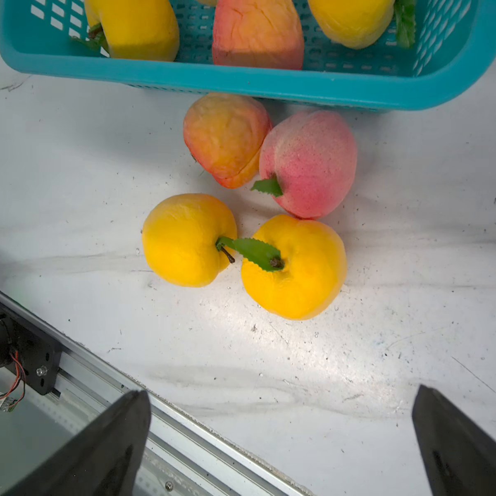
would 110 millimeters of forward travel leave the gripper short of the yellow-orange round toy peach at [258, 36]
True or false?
True.
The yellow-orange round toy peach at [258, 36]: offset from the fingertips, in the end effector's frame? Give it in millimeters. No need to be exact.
Left: 17 millimeters, then up: 125 millimeters, then forward: 176 millimeters.
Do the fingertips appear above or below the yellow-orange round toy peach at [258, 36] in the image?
Below.
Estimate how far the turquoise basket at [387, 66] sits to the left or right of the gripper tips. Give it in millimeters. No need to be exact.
Right: 86 millimeters.
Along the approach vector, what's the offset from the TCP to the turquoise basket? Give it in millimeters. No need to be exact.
205 millimeters.
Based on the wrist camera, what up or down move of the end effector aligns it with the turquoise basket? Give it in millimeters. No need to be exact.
Up: 111 millimeters.
